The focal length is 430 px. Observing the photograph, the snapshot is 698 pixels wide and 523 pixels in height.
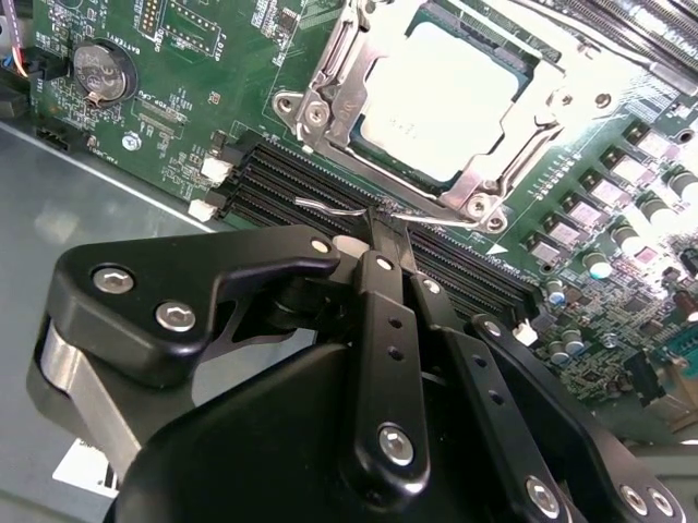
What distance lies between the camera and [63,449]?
0.358 feet

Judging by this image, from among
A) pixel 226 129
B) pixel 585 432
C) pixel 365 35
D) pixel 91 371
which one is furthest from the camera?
pixel 226 129

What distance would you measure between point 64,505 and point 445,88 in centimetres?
15.6

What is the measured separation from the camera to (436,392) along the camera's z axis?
94 millimetres

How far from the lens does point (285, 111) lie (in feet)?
0.529

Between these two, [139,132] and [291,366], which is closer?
[291,366]

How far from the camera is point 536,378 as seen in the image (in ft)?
0.349

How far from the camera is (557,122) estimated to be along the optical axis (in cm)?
14.4

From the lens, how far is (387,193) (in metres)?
0.173

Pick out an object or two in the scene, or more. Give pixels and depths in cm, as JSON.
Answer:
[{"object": "silver cpu cover", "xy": [328, 92], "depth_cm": 15.1}, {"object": "locking levers", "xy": [325, 206], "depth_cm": 17.9}]

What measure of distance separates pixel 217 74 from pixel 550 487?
15.9cm

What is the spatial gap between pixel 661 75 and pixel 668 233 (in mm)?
62

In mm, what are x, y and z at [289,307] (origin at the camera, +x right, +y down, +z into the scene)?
(-15, 13, 115)

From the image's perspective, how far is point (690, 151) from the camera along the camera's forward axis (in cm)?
14.7

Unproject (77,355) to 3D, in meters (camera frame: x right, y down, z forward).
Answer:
(-0.046, 0.017, 0.072)

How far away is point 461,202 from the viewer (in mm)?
164

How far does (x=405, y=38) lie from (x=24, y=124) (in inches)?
6.27

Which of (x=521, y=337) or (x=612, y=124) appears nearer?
(x=612, y=124)
